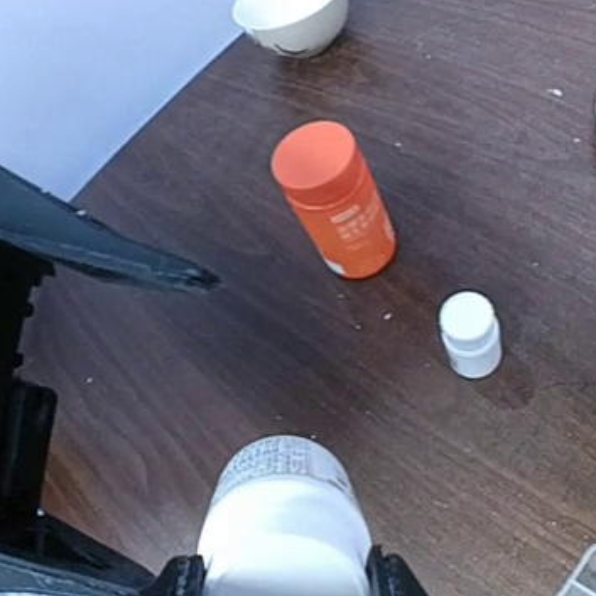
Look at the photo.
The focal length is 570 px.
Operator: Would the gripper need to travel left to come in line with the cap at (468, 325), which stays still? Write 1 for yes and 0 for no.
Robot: 0
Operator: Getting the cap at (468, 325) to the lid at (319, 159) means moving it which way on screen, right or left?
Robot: left
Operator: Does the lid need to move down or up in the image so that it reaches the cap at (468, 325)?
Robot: down
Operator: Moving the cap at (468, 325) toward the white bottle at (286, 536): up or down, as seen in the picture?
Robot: down
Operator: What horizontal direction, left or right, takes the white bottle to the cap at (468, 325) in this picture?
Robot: right
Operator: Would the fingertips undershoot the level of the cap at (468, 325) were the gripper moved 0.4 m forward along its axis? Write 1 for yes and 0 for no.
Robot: 0
